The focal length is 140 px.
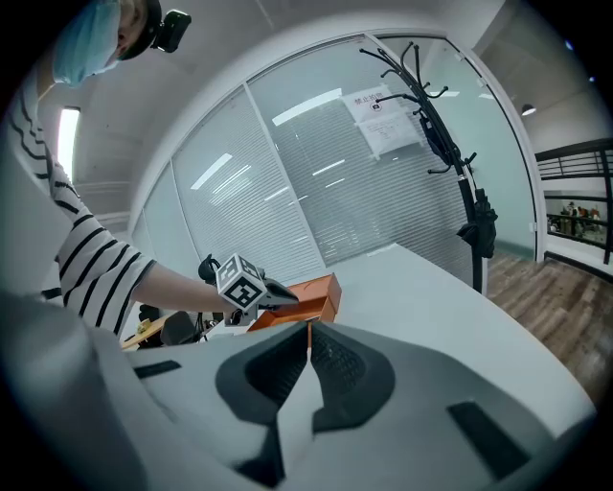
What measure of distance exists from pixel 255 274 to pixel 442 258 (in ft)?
3.43

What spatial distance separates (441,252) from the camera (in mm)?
713

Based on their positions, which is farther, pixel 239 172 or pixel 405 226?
pixel 239 172

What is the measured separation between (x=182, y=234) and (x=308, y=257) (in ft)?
4.36

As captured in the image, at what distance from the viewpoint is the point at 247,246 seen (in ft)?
3.35

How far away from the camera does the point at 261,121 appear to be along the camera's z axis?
792mm

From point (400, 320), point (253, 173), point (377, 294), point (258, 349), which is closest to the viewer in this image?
point (258, 349)

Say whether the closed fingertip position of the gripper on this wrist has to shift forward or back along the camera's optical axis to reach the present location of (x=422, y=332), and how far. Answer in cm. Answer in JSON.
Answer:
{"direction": "forward", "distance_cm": 10.5}

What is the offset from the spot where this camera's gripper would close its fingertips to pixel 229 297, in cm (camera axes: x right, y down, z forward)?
(-14.4, 4.0, 14.2)

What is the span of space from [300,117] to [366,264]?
39.00 inches

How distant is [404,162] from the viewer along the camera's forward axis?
669 millimetres

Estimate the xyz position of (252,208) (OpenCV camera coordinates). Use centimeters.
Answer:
(-38.8, -28.0, 94.7)

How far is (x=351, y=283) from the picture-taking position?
0.56 m

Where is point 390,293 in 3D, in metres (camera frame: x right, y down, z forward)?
(0.238, 0.131, 0.379)

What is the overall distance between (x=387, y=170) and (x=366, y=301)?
0.73 meters

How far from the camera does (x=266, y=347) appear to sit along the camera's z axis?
6.1cm

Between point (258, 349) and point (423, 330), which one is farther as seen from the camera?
point (423, 330)

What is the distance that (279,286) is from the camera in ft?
1.23

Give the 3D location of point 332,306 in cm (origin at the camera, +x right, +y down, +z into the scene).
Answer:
(7.1, 16.6, 39.8)

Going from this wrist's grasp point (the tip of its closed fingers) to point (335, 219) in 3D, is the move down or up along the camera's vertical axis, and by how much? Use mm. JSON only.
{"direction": "up", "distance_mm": 231}

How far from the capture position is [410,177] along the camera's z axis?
26.82 inches

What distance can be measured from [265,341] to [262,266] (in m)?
1.00

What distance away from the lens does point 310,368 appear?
0.819 ft

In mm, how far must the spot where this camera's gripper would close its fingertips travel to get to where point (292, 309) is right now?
374

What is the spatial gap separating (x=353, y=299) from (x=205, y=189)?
134.8 centimetres

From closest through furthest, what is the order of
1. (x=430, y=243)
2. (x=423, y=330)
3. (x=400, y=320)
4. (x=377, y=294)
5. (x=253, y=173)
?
(x=423, y=330), (x=400, y=320), (x=377, y=294), (x=430, y=243), (x=253, y=173)

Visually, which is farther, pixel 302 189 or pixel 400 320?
pixel 302 189
